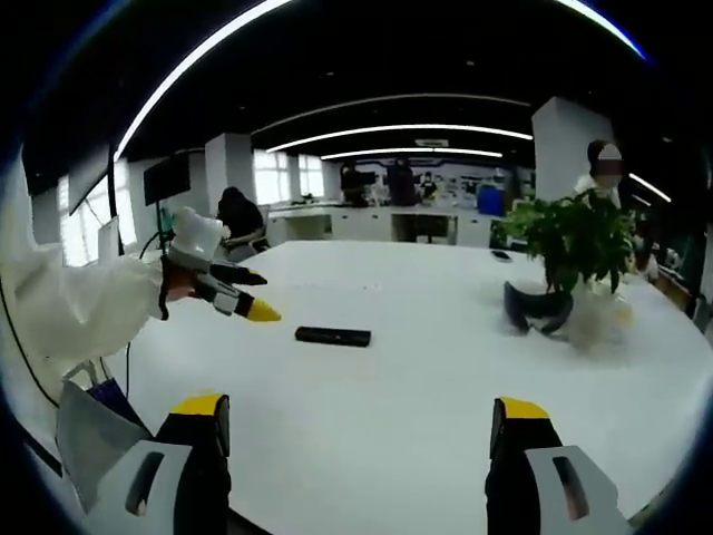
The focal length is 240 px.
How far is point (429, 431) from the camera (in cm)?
24.2
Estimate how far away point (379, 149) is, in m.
4.334
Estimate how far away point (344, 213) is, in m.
2.671
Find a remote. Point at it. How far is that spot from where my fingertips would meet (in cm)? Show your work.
Where the fingertips would meet: pixel (378, 382), depth ≈ 12.8 cm
Remote: pixel (332, 336), depth ≈ 43.0 cm
Forward = object depth - fingertip depth = 43.0 - 12.8 = 30.2 cm
Right of the fingertips ≈ -6.0 cm
Down from the fingertips ≈ 3.8 cm
Distance = √(forward² + right² + down²) = √(30.2² + (-6.0)² + 3.8²) = 31.0 cm
